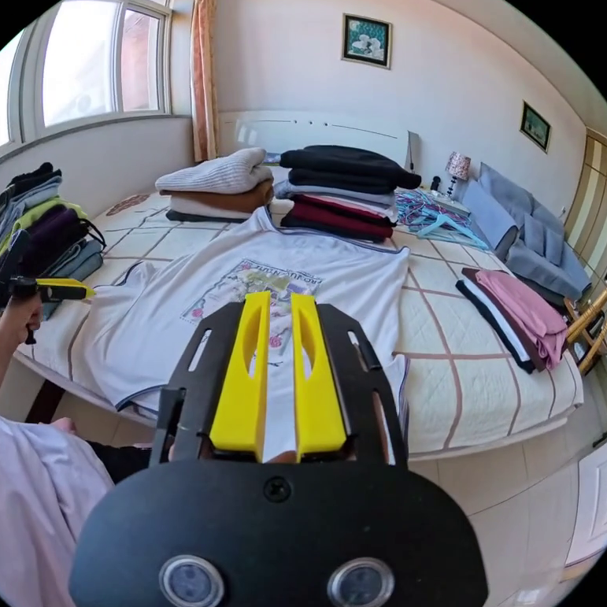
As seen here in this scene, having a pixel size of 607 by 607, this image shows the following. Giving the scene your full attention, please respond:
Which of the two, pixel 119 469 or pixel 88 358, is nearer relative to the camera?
pixel 119 469

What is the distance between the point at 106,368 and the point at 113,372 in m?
0.021

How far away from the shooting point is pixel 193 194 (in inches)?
24.30

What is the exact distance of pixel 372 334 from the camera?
0.369 metres

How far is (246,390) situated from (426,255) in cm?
75.8

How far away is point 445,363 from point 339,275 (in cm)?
27.4

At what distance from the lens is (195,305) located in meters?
0.380

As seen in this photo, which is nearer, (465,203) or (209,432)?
(209,432)

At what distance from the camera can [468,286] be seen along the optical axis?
1.682 ft

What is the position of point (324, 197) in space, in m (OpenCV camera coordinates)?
(0.064, -0.300, 0.596)

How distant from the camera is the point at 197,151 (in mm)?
1565

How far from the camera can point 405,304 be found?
0.457 meters

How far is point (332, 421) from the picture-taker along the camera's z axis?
6.3cm

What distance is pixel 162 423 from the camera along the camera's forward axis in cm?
5.6

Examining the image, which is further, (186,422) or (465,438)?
(465,438)

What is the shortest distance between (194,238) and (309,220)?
347 millimetres

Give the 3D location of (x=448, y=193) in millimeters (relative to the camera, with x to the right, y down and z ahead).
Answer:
(1526, -1171, 1928)

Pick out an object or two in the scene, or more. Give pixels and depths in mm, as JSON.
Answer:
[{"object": "white short-sleeve shirt", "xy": [323, 279], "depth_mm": 471}]
